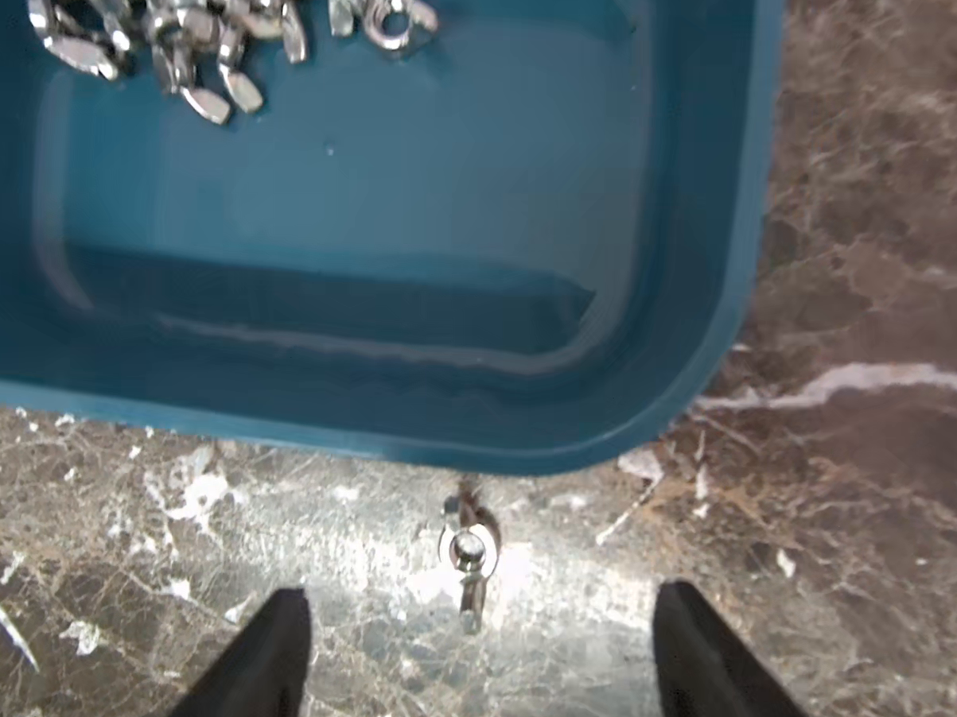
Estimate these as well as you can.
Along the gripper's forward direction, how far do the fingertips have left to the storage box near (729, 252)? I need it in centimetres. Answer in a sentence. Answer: Depth-wise, along the approach, the storage box near (729, 252) lies in front of the fingers by 4.3 cm.
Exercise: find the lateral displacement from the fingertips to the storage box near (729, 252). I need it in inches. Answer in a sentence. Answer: With respect to the gripper tips, the lateral displacement of the storage box near (729, 252) is 2.1 in to the right.
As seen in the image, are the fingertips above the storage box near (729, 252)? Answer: No.
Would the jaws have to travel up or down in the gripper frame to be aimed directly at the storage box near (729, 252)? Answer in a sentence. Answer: To aim directly at the storage box near (729, 252), the end effector must shift, in its own frame, up.
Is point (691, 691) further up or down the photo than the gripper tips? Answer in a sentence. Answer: Point (691, 691) is further down in the photo.
